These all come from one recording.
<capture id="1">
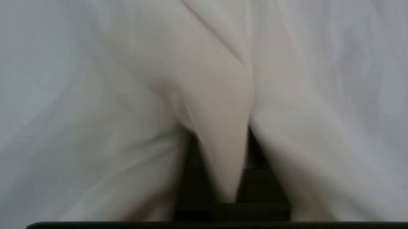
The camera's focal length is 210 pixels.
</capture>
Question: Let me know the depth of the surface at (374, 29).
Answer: 0.184 metres

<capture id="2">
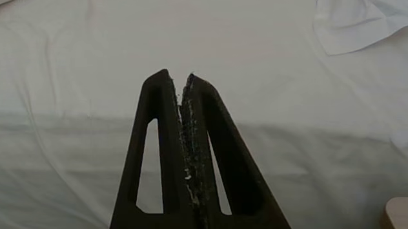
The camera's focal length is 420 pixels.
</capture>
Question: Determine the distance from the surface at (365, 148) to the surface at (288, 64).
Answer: 0.113 metres

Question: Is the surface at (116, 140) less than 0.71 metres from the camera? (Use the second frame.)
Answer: yes

